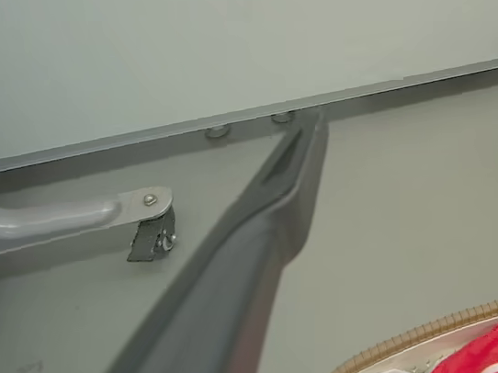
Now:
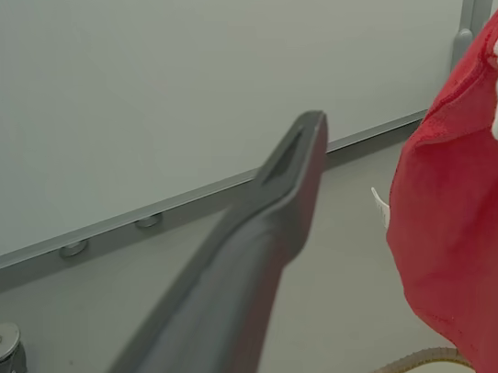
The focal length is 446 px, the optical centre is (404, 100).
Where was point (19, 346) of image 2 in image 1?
[170, 209]
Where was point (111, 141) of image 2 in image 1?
[261, 35]
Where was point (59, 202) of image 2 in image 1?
[211, 86]
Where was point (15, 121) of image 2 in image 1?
[180, 3]
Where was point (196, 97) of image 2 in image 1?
[341, 0]
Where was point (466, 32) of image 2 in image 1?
out of view
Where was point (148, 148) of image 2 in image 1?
[292, 46]
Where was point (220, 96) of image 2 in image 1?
[363, 2]
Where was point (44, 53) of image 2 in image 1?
out of view
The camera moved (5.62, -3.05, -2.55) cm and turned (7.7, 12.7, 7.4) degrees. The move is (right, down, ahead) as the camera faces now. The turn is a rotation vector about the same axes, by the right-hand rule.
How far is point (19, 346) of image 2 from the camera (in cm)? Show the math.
Match in image 1: (170, 209)
Lens distortion: too large to triangulate
Depth ≈ 47.4 cm
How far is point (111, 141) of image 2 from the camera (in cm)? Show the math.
Match in image 1: (261, 35)
Lens distortion: too large to triangulate
Depth ≈ 55.8 cm
